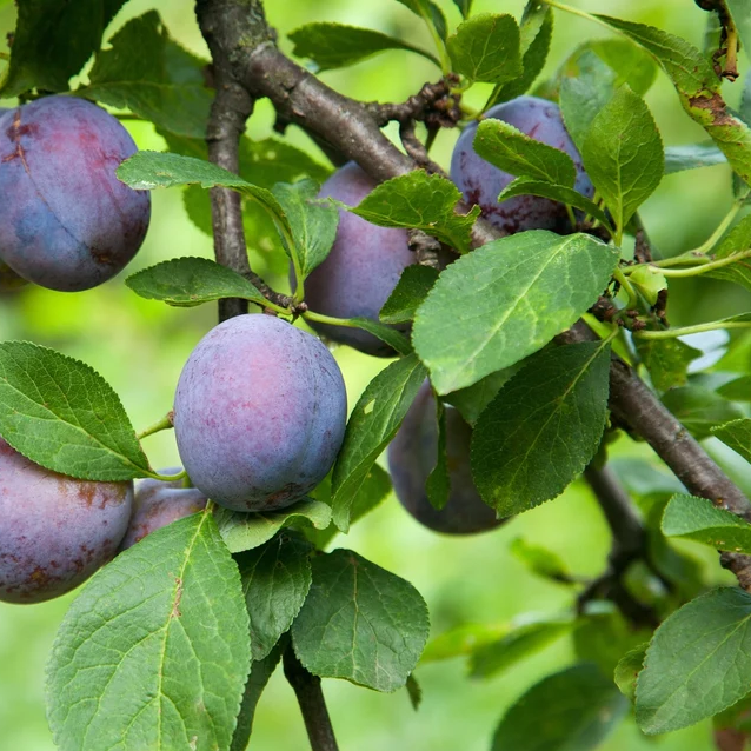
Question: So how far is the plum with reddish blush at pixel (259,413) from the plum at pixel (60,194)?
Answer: 8.4 centimeters

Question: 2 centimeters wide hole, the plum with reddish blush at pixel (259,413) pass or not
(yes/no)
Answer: no

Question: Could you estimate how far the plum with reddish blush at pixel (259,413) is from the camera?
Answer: 35.1 centimeters

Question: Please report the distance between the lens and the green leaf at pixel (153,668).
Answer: 34.5 centimeters

